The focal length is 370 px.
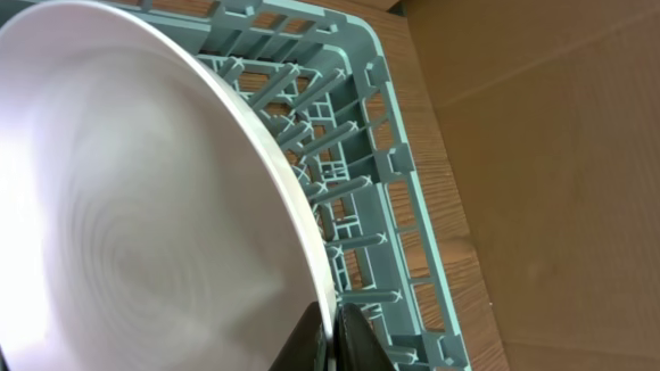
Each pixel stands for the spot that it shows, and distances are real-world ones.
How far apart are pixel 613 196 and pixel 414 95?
0.287 metres

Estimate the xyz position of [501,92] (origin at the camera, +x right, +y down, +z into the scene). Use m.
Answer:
(0.231, -0.125, 0.496)

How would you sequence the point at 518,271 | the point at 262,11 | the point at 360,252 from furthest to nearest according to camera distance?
1. the point at 518,271
2. the point at 360,252
3. the point at 262,11

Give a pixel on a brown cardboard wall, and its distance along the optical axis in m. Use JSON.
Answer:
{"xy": [562, 155], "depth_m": 0.449}

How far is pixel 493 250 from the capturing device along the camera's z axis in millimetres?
531

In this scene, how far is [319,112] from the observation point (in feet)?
1.387

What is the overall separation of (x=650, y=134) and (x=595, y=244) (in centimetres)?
13.4

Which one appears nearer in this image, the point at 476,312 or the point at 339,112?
the point at 339,112

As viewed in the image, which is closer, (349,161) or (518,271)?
(349,161)

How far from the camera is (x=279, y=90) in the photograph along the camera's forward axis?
33.9 centimetres

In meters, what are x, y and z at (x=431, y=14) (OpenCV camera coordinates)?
(0.155, -0.261, 0.560)

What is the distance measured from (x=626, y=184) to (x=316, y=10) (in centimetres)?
38.2

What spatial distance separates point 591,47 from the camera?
41.3 centimetres

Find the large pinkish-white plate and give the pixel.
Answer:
(141, 212)

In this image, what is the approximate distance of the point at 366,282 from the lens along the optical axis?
0.393 meters

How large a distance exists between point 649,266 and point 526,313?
0.160 meters

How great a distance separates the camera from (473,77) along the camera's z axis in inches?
20.57

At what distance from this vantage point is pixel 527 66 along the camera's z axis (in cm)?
46.7

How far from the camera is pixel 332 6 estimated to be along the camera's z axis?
500 mm
